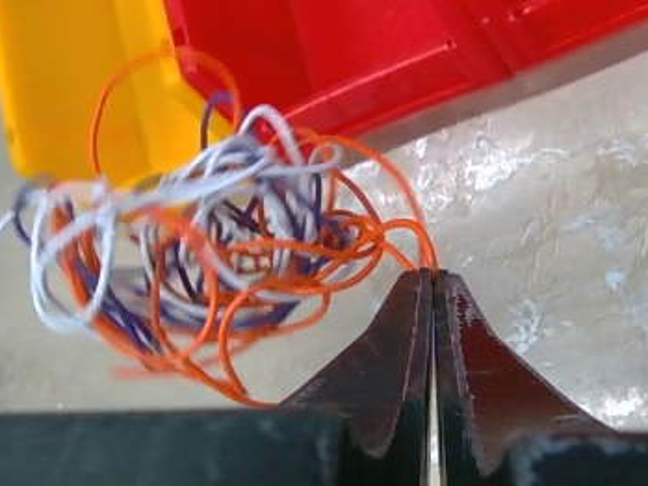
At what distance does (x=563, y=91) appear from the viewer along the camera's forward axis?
29.3 centimetres

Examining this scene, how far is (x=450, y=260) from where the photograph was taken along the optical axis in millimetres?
331

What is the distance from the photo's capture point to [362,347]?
102 mm

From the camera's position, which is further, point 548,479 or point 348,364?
point 348,364

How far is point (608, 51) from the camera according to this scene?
0.280 meters

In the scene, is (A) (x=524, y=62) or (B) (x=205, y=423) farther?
(A) (x=524, y=62)

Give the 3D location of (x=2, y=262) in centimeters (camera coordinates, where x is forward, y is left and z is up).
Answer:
(53.1, 21.3, -1.2)

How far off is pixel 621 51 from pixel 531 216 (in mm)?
78

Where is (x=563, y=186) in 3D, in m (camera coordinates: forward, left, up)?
(0.296, -0.100, 0.024)

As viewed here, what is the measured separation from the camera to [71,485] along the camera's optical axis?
0.034 metres

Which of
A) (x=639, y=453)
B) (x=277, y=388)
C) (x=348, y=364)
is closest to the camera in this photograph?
(x=639, y=453)

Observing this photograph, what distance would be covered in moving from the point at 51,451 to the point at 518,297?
29.3cm

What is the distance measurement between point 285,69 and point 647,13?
17.1 centimetres

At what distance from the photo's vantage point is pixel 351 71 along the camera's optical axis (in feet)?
1.149

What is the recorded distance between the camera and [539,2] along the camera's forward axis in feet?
0.822

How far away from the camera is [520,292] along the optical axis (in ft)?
1.021

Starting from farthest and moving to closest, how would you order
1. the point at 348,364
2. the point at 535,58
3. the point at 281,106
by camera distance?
the point at 281,106 → the point at 535,58 → the point at 348,364

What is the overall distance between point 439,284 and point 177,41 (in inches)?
8.47

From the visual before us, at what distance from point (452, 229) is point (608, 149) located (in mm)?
79

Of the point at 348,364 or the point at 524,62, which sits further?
the point at 524,62

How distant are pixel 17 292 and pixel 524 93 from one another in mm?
373

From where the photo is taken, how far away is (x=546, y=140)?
0.981 ft

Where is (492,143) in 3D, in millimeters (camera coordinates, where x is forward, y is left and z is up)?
(314, -74, 44)
